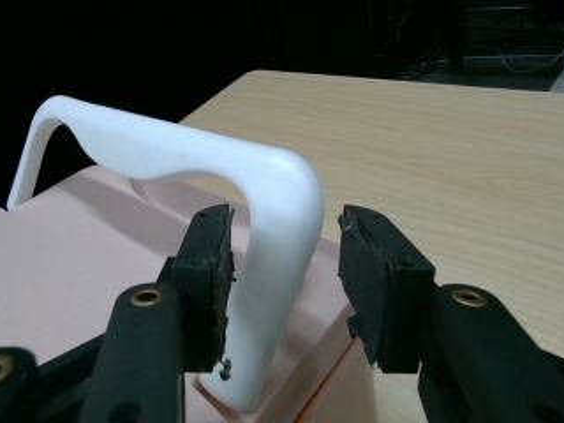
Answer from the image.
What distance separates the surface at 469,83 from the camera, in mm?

1644 mm

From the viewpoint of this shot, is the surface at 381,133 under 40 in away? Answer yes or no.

yes

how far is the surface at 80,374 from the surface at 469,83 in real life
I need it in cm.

186.2 cm

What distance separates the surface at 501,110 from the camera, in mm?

451 mm

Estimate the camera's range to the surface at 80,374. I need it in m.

0.063 m

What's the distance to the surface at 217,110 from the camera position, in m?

0.619 m

